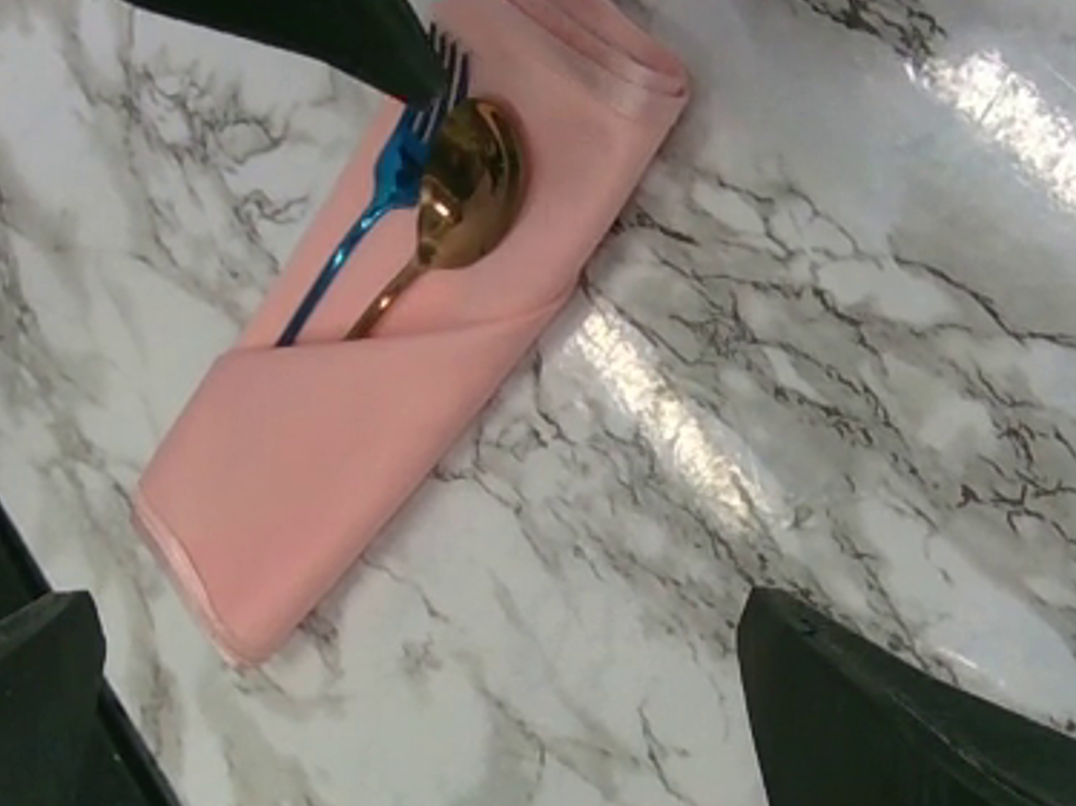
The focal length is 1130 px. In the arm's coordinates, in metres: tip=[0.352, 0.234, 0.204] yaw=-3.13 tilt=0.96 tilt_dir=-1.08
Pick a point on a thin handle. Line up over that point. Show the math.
Thin handle: at (411, 273)
Going straight down, the gripper lands at: (815, 504)
Error right in the picture ≈ -0.118 m
Error up in the picture ≈ 0.068 m
Picture right, in the arm's axes = (cos(yaw), sin(yaw)) = (cos(-3.13), sin(-3.13)) = (-1.000, -0.012)
Picture up, in the arm's axes = (-sin(yaw), cos(yaw)) = (0.012, -1.000)
Move = error right × picture right + error up × picture up = -0.118 × (-1.000, -0.012) + 0.068 × (0.012, -1.000) = (0.119, -0.067) m
New position = tip + move = (0.352, 0.234) + (0.119, -0.067) = (0.471, 0.167) m
Distance to move = √(0.119² + (-0.067)²) = 0.137 m
Lined up before the move (within 0.02 m)? 0.137 ≥ 0.02, so no
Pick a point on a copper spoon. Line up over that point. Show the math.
Copper spoon: at (474, 182)
Going straight down, the gripper lands at: (815, 504)
Error right in the picture ≈ -0.091 m
Error up in the picture ≈ 0.093 m
Picture right, in the arm's axes = (cos(yaw), sin(yaw)) = (cos(-3.13), sin(-3.13)) = (-1.000, -0.012)
Picture up, in the arm's axes = (-sin(yaw), cos(yaw)) = (0.012, -1.000)
Move = error right × picture right + error up × picture up = -0.091 × (-1.000, -0.012) + 0.093 × (0.012, -1.000) = (0.092, -0.092) m
New position = tip + move = (0.352, 0.234) + (0.092, -0.092) = (0.444, 0.142) m
Distance to move = √(0.092² + (-0.092)²) = 0.130 m
Lined up before the move (within 0.02 m)? 0.130 ≥ 0.02, so no
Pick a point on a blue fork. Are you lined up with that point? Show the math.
Blue fork: at (406, 153)
Going straight down, the gripper lands at: (815, 504)
Error right in the picture ≈ -0.121 m
Error up in the picture ≈ 0.106 m
Picture right, in the arm's axes = (cos(yaw), sin(yaw)) = (cos(-3.13), sin(-3.13)) = (-1.000, -0.012)
Picture up, in the arm's axes = (-sin(yaw), cos(yaw)) = (0.012, -1.000)
Move = error right × picture right + error up × picture up = -0.121 × (-1.000, -0.012) + 0.106 × (0.012, -1.000) = (0.122, -0.105) m
New position = tip + move = (0.352, 0.234) + (0.122, -0.105) = (0.474, 0.129) m
Distance to move = √(0.122² + (-0.105)²) = 0.161 m
Lined up (within 0.02 m)? 0.161 ≥ 0.02, so no
